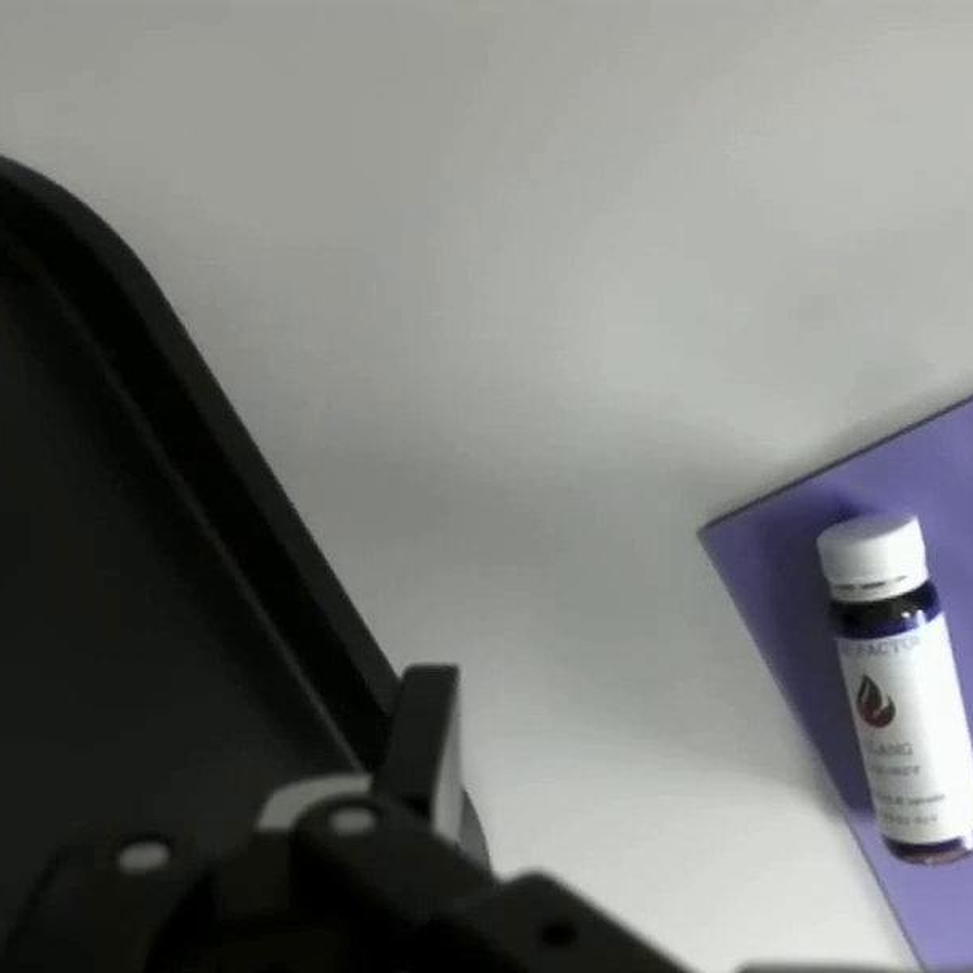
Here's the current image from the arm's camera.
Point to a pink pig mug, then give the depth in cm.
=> no pink pig mug in this image
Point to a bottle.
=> [909, 703]
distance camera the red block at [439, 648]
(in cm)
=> no red block visible
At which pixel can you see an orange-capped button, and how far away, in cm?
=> orange-capped button not visible
